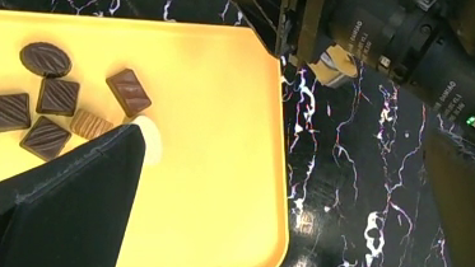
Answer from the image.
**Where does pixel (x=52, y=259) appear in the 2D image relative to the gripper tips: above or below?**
below

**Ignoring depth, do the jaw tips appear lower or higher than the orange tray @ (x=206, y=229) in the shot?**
higher

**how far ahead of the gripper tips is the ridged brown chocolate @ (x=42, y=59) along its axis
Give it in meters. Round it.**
0.16

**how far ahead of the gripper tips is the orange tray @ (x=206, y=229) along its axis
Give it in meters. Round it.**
0.09

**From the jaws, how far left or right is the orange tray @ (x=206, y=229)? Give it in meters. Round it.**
left by 0.07

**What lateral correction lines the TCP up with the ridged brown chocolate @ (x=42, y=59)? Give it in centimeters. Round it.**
left by 18

